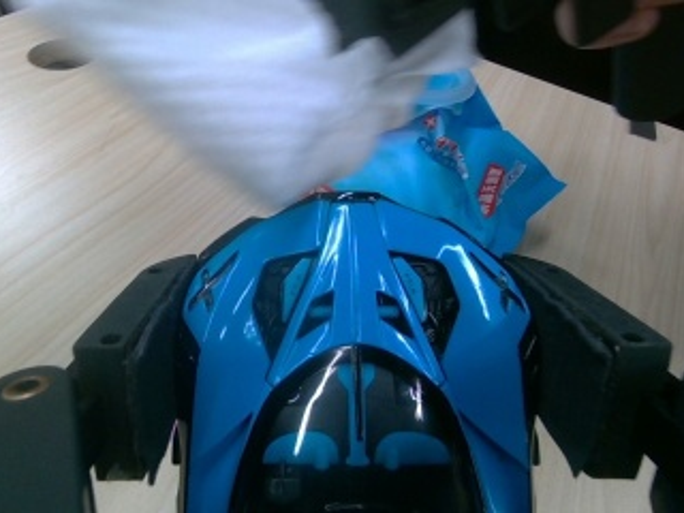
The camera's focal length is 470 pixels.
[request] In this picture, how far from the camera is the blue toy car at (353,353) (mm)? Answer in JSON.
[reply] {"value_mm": 71}
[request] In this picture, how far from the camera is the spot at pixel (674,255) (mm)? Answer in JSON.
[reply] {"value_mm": 315}
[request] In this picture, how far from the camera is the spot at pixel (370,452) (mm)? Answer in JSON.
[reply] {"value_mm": 67}
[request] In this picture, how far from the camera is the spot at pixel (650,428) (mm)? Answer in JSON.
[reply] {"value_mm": 67}
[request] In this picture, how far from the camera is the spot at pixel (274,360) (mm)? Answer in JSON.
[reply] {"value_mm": 72}
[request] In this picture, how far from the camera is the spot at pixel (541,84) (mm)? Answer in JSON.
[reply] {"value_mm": 444}
